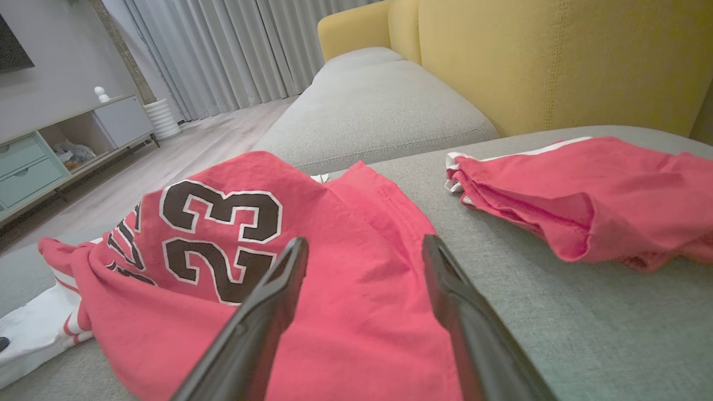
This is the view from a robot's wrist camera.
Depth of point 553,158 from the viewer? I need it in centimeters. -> 22 centimeters
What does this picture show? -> A gripper's two dark fingers are over a red garment with the number 23 on it, lying on a grey sofa in a living room.
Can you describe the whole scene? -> Red garments lie on a grey sofa seat with a yellow back, and one of them has a large dark number outlined in white. Two dark gripper fingers reach in from the bottom of the view. Behind the sofa are grey curtains, a light wood-look floor and a low cabinet with a small white object on top.
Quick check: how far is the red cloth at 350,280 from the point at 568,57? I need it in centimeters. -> 50 centimeters
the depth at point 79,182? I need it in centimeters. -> 225 centimeters
